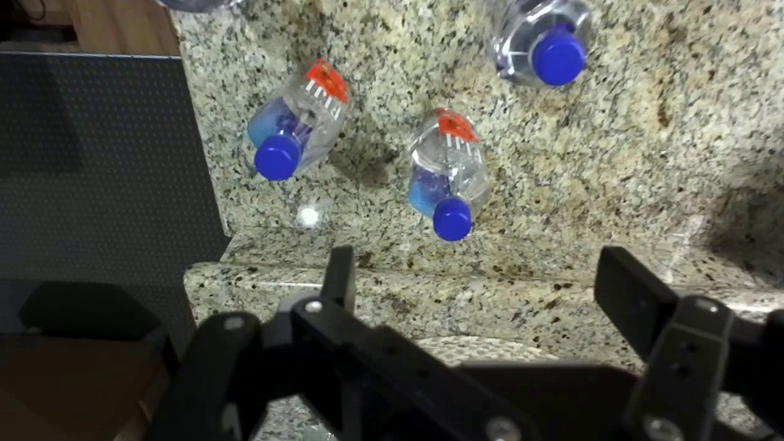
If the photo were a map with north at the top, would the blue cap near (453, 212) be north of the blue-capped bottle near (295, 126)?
No
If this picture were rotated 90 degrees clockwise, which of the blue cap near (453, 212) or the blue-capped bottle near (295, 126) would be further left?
The blue cap
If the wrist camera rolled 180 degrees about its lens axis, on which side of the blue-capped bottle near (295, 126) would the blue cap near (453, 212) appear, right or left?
Left
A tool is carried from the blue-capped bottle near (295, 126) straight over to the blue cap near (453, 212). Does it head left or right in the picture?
Right
